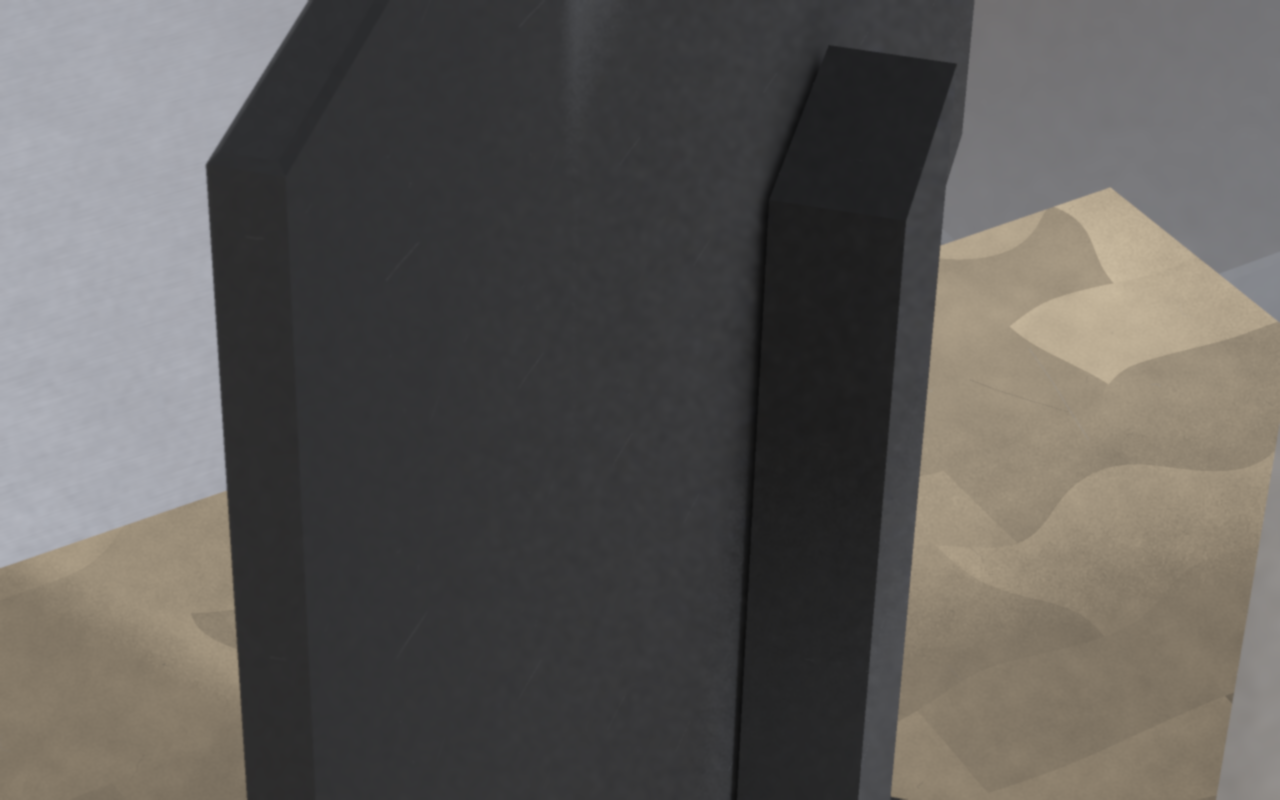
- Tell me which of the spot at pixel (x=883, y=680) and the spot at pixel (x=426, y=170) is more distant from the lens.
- The spot at pixel (x=883, y=680), by depth.
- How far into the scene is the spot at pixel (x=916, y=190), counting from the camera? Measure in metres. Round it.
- I'd estimate 0.63m.
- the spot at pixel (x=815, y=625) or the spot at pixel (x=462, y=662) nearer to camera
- Closer: the spot at pixel (x=462, y=662)
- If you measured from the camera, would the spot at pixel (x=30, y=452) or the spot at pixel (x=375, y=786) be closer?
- The spot at pixel (x=375, y=786) is in front.
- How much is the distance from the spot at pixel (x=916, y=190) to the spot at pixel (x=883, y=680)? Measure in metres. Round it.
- Approximately 0.13m.
